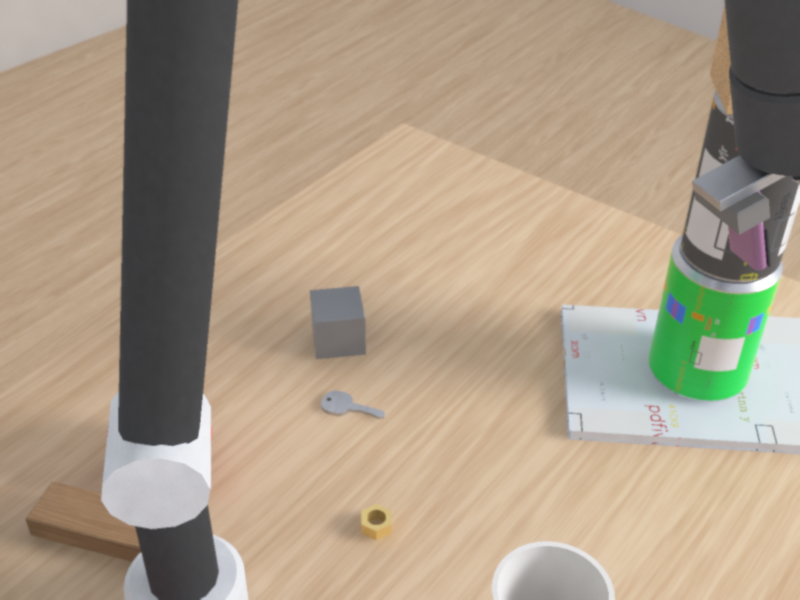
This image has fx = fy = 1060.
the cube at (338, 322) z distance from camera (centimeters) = 79.4
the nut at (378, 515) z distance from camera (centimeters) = 69.6
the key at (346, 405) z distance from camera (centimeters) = 77.3
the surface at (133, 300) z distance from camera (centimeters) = 47.0
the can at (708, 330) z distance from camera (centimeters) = 72.5
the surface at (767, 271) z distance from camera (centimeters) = 69.6
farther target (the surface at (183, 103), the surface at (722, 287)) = surface at (722, 287)
